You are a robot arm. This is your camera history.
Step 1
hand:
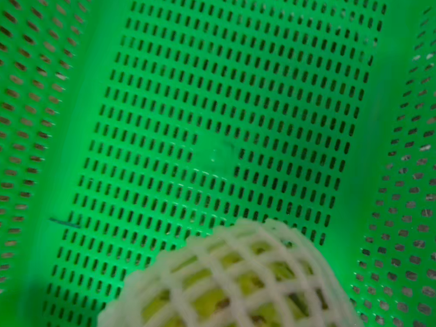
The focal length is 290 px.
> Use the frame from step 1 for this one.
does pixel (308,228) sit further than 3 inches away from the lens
yes
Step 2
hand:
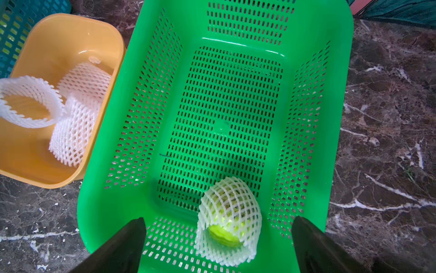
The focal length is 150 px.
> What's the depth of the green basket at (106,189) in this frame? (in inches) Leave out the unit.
7.4
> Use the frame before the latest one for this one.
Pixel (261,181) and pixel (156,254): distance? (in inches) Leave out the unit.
3.2
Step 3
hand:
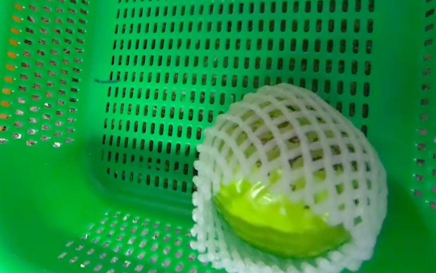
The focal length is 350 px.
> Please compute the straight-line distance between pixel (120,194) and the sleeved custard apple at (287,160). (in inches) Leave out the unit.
5.5
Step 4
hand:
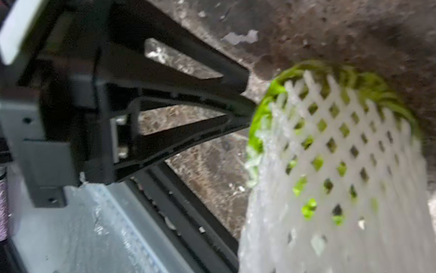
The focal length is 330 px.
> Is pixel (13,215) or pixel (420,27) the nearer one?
pixel (420,27)
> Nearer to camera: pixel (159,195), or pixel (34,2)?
pixel (34,2)
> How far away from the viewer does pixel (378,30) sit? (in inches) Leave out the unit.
6.4
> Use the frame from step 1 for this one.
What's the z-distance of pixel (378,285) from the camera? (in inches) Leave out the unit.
6.4
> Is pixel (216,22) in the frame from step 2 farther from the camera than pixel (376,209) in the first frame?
yes
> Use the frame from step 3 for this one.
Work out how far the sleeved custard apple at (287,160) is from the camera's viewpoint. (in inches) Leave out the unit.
6.2
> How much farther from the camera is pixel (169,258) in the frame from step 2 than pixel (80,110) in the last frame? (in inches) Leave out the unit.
1.4
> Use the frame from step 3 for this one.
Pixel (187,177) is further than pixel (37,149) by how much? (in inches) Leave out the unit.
1.4
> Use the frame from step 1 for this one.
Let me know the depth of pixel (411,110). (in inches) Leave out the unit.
7.0
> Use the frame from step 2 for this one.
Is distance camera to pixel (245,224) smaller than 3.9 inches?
no
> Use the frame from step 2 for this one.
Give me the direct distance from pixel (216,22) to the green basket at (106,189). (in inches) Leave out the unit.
11.5
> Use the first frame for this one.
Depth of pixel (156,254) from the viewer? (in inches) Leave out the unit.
7.3
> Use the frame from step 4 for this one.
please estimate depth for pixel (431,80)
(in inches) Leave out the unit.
5.9
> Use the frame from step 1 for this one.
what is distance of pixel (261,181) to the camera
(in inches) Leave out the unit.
7.4
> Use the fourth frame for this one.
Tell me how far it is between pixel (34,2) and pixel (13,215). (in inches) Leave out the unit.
30.8
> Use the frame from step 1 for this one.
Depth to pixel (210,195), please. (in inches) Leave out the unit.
7.6
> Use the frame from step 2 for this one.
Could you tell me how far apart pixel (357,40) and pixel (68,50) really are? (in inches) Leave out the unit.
21.3
